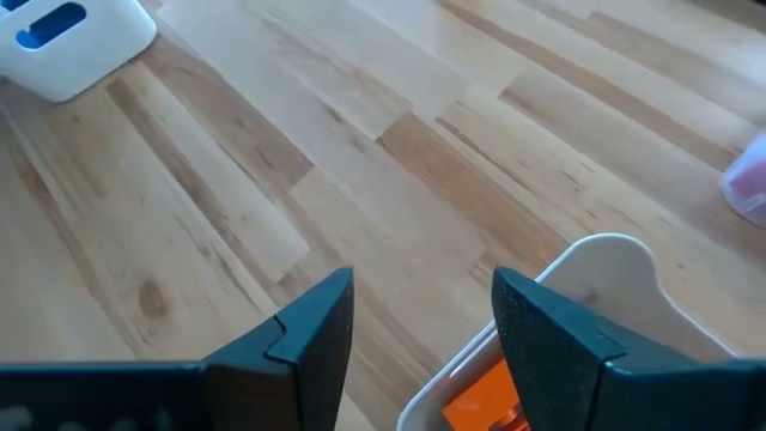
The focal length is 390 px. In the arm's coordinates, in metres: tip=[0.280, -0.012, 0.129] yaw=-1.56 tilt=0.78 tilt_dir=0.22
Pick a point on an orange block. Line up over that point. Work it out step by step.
Orange block: at (482, 408)
Going straight down, the gripper lands at: (456, 337)
Error right in the image ~ 0.013 m
Error up in the image ~ -0.038 m
Image right, in the arm's axes = (cos(yaw), sin(yaw)) = (cos(-1.56), sin(-1.56)) = (0.011, -1.000)
Image up, in the arm's axes = (-sin(yaw), cos(yaw)) = (1.000, 0.011)
Move = error right * image right + error up * image up = 0.013 * (0.011, -1.000) + (-0.038) * (1.000, 0.011) = (-0.038, -0.013) m
New position = tip + move = (0.280, -0.012) + (-0.038, -0.013) = (0.242, -0.025) m
Distance to move = sqrt((-0.038)**2 + (-0.013)**2) = 0.040 m
Lined up before moving (within 0.02 m)? 0.040 >= 0.02, so no
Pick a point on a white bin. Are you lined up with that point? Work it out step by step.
White bin: at (56, 67)
Going straight down, the gripper lands at: (456, 337)
Error right in the image ~ -0.337 m
Error up in the image ~ 0.230 m
Image right, in the arm's axes = (cos(yaw), sin(yaw)) = (cos(-1.56), sin(-1.56)) = (0.011, -1.000)
Image up, in the arm's axes = (-sin(yaw), cos(yaw)) = (1.000, 0.011)
Move = error right * image right + error up * image up = -0.337 * (0.011, -1.000) + 0.230 * (1.000, 0.011) = (0.226, 0.340) m
New position = tip + move = (0.280, -0.012) + (0.226, 0.340) = (0.506, 0.328) m
Distance to move = sqrt(0.226**2 + 0.340**2) = 0.408 m
Lined up (within 0.02 m)? 0.408 >= 0.02, so no
